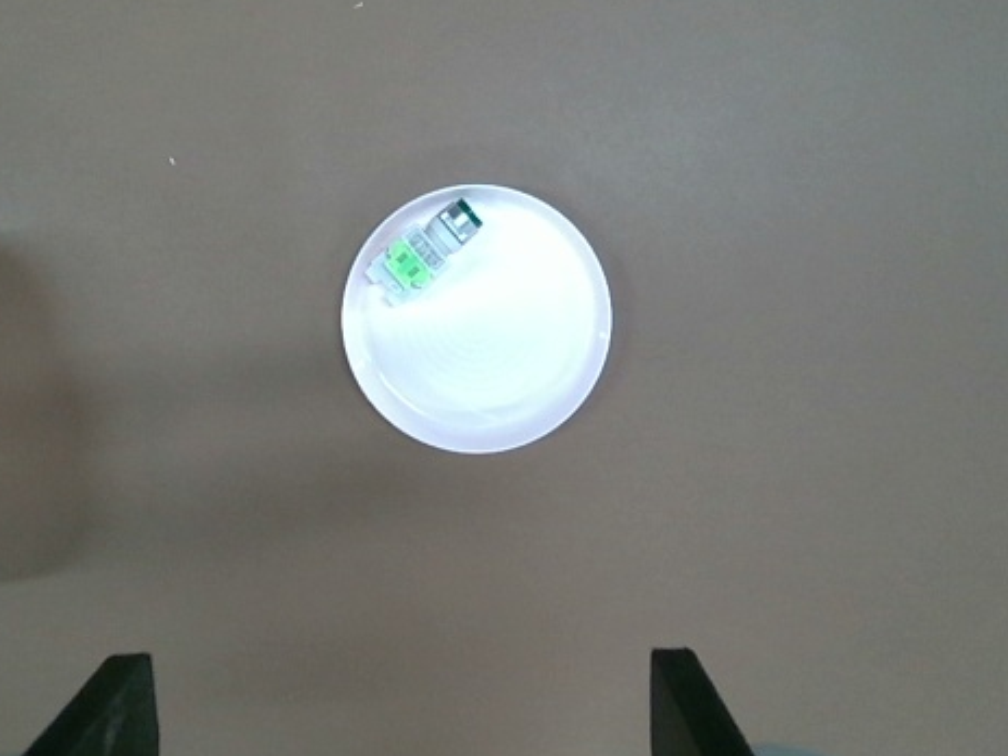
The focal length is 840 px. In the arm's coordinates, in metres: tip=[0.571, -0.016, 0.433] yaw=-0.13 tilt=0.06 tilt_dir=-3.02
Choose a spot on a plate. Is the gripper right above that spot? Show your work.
Plate: at (489, 359)
Where the gripper would land: (476, 364)
Error right in the image ≈ 0.010 m
Error up in the image ≈ 0.004 m
Image right, in the arm's axes = (cos(yaw), sin(yaw)) = (cos(-0.13), sin(-0.13)) = (0.992, -0.130)
Image up, in the arm's axes = (-sin(yaw), cos(yaw)) = (0.130, 0.992)
Move = error right * image right + error up * image up = 0.010 * (0.992, -0.130) + 0.004 * (0.130, 0.992) = (0.010, 0.003) m
New position = tip + move = (0.571, -0.016) + (0.010, 0.003) = (0.581, -0.013) m
Distance to move = sqrt(0.010^2 + 0.003^2) = 0.010 m
Lined up (within 0.02 m)? 0.010 < 0.02, so yes
